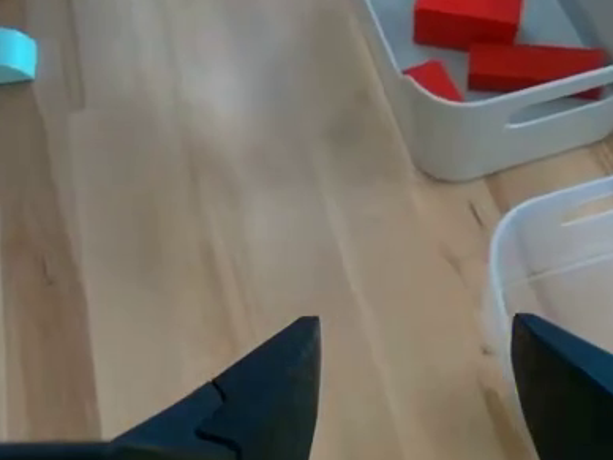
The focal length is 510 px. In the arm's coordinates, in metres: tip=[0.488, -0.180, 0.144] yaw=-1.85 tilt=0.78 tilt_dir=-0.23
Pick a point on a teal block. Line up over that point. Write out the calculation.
Teal block: at (3, 57)
Where the gripper would land: (409, 412)
Offset right in the image ≈ -0.243 m
Offset up in the image ≈ 0.203 m
Image right, in the arm's axes = (cos(yaw), sin(yaw)) = (cos(-1.85), sin(-1.85)) = (-0.276, -0.961)
Image up, in the arm's axes = (-sin(yaw), cos(yaw)) = (0.961, -0.276)
Move = offset right · image right + offset up · image up = -0.243 · (-0.276, -0.961) + 0.203 · (0.961, -0.276) = (0.262, 0.177) m
New position = tip + move = (0.488, -0.180) + (0.262, 0.177) = (0.750, -0.003) m
Length of the move = √(0.262² + 0.177²) = 0.316 m
Lined up to begin with (within 0.02 m)? 0.316 ≥ 0.02, so no
